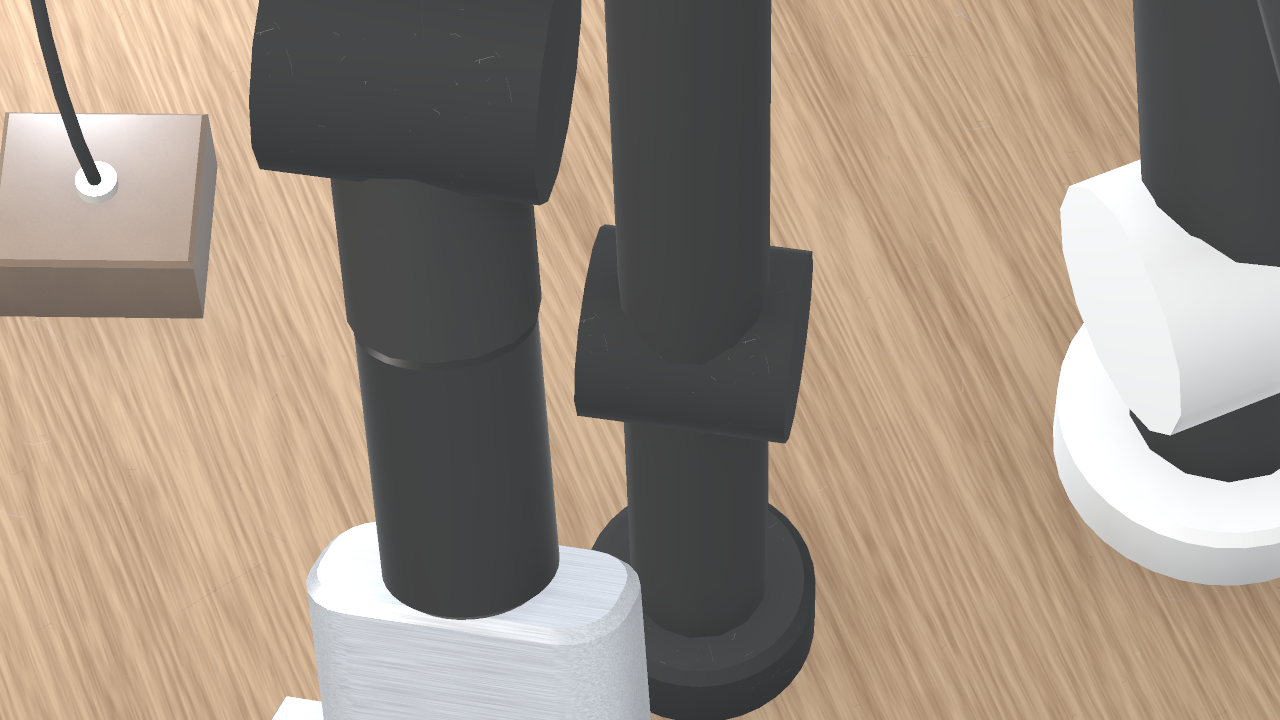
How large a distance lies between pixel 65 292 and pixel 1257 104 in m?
0.468

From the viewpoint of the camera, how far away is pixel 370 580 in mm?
1111

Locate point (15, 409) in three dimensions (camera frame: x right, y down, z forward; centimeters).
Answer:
(-22.9, 1.8, 161.4)

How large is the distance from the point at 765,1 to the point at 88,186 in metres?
0.453

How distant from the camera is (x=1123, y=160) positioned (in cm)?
166.1

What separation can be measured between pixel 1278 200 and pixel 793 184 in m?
0.279

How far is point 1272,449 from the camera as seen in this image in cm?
153.3

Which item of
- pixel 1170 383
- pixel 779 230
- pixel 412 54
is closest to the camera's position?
pixel 412 54

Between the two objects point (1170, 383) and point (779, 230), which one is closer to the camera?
point (1170, 383)

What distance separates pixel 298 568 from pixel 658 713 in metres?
0.143

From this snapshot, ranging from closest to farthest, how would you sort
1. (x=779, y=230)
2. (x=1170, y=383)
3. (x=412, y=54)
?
(x=412, y=54) → (x=1170, y=383) → (x=779, y=230)

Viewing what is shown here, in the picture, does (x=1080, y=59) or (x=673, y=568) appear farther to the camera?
(x=1080, y=59)

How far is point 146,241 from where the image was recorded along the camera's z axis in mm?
1606

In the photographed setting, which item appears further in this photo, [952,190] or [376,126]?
[952,190]

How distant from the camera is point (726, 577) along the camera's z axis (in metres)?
1.486

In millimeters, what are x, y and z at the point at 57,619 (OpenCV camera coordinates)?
(-207, 92, 1567)

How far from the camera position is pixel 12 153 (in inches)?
64.08

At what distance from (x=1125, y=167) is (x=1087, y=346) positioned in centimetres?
11.3

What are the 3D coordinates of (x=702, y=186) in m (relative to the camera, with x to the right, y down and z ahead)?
(0.018, -0.050, 1.280)

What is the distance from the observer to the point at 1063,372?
157.5 cm

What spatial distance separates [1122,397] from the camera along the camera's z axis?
1512mm

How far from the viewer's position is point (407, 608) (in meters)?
1.101

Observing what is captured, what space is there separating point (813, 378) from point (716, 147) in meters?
0.357
